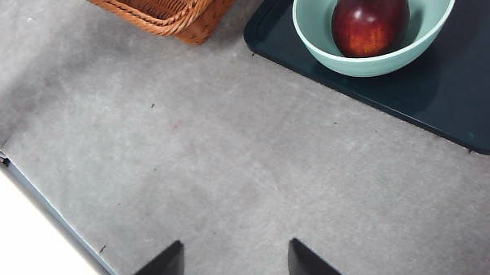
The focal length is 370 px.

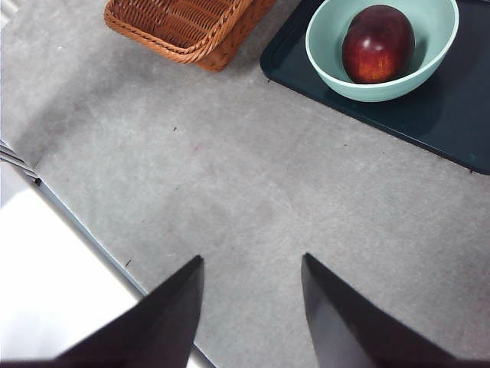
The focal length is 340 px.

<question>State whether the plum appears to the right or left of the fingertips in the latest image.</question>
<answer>Right</answer>
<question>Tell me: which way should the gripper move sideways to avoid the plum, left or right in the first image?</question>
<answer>Left</answer>
